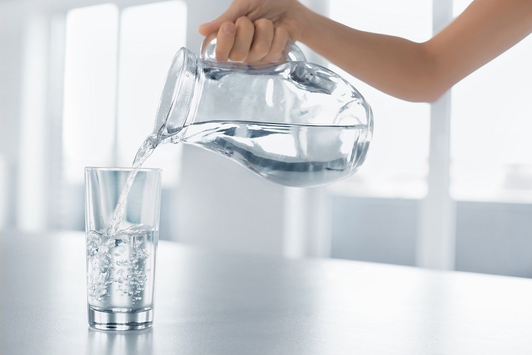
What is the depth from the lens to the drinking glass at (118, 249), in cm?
98.1
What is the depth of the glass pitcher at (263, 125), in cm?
107.9
